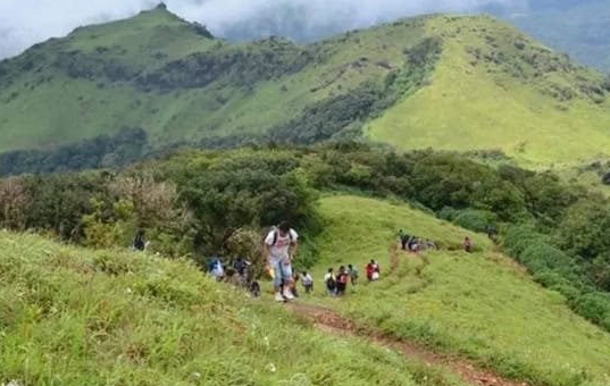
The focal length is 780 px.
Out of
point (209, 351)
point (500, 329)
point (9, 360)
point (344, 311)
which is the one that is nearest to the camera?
point (9, 360)

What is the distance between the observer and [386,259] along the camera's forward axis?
4430cm

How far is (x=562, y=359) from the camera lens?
88.6 ft

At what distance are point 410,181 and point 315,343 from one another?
61.9 m

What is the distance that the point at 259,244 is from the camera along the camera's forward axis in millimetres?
40634

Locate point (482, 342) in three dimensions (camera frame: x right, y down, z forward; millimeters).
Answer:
(4284, 3609, 18838)

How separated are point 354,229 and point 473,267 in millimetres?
9934

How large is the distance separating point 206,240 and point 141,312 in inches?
1490

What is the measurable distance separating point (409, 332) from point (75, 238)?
795 inches

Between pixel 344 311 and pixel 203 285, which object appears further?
pixel 344 311

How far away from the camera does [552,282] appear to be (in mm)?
45716

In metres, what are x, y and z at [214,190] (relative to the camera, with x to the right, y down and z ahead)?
(-5.72, -0.18, 49.11)

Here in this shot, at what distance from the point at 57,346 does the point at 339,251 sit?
137 feet

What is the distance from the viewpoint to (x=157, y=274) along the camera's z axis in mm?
12534

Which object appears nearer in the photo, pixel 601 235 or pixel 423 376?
pixel 423 376

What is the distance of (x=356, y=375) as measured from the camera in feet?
31.0

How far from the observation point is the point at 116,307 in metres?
8.79

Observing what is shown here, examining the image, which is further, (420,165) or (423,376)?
(420,165)

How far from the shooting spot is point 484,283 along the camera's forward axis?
1591 inches

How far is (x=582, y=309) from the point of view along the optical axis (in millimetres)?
41268

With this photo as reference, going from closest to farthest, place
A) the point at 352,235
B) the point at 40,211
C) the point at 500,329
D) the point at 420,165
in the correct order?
the point at 500,329 → the point at 40,211 → the point at 352,235 → the point at 420,165

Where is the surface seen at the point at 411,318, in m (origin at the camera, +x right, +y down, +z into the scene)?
(2.74, 3.22, 20.01)

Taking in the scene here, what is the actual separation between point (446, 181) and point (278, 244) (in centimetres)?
4981
